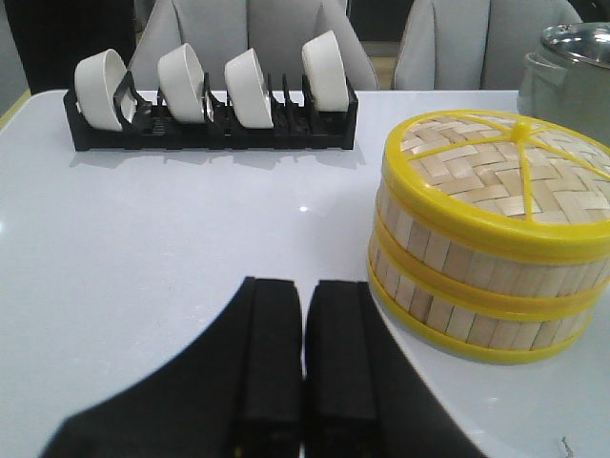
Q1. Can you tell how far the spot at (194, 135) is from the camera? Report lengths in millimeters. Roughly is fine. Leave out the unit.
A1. 679

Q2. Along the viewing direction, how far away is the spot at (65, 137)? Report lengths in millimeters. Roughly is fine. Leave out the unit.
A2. 698

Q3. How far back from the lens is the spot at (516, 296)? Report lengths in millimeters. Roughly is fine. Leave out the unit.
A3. 365

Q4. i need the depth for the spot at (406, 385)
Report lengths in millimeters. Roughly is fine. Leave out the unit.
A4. 80

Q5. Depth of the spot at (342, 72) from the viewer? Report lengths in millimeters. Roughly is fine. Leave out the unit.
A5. 652

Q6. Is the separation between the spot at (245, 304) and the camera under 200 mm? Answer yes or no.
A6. Yes

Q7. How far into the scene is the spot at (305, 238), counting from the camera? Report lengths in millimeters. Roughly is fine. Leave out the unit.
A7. 536

